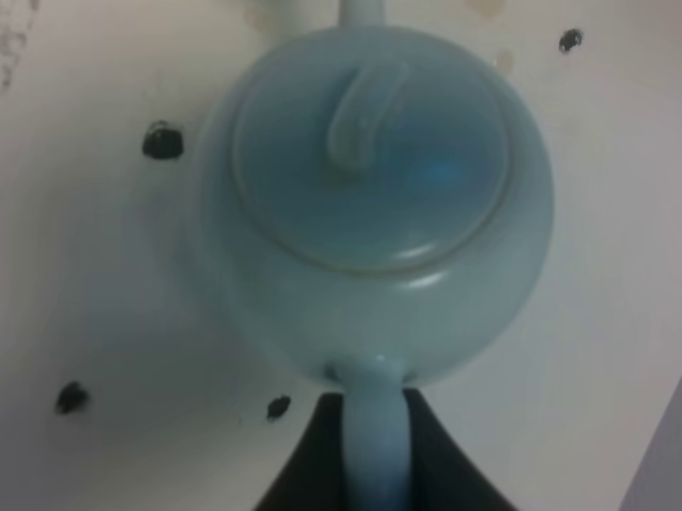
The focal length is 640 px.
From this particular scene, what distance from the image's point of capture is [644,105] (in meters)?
0.290

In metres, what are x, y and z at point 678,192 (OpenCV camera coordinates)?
(0.169, -0.034, 0.324)

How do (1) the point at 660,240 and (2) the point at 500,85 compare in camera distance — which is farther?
(1) the point at 660,240

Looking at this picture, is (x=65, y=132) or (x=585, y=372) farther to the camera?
(x=585, y=372)

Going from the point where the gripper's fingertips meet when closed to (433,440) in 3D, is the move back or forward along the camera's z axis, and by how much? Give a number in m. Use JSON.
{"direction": "back", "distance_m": 0.027}

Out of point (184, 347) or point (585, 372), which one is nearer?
point (184, 347)

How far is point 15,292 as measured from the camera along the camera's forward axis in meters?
0.186

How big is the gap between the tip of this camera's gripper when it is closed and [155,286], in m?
0.107

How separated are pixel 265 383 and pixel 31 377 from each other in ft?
0.259

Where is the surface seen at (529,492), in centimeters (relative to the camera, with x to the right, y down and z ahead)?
(10.1, 12.4, 34.5)

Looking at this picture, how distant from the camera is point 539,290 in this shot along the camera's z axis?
0.297 metres

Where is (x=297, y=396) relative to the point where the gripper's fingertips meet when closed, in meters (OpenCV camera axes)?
(-0.021, 0.022, 0.128)

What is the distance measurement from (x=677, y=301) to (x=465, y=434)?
152 millimetres

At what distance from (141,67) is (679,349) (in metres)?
0.335

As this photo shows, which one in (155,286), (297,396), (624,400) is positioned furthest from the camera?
(297,396)

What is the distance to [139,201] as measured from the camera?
190mm

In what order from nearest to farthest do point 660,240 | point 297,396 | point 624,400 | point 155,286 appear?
point 624,400 < point 155,286 < point 297,396 < point 660,240

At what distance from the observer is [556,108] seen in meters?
0.264

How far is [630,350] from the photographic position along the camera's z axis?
1.151 feet

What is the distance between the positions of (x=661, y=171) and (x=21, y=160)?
27.7cm

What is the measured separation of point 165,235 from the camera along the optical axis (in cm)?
19.8

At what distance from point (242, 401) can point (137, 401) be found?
38 millimetres

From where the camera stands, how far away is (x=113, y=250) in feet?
0.632

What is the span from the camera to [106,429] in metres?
0.102

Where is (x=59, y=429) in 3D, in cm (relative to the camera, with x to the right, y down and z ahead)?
(-8.9, 5.4, 20.5)

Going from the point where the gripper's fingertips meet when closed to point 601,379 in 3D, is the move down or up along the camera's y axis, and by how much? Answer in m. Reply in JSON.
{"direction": "down", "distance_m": 0.033}

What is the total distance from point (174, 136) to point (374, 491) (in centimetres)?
13.3
